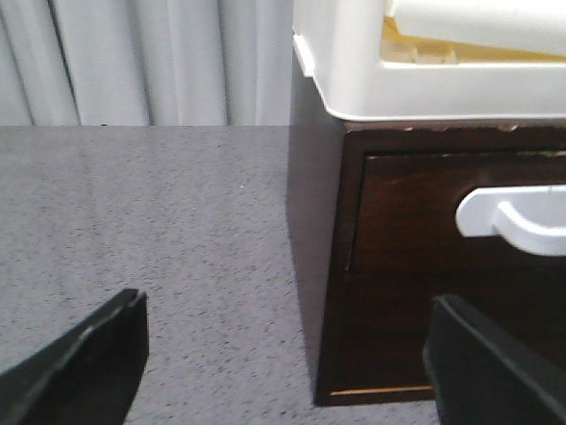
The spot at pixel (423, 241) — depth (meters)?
0.275
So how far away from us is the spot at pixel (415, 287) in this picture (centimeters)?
29.3
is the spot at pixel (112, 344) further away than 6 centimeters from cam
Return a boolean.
true
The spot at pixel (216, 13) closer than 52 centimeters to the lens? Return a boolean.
false
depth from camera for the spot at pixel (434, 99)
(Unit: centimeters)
23.7
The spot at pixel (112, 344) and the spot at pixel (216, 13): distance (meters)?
0.650
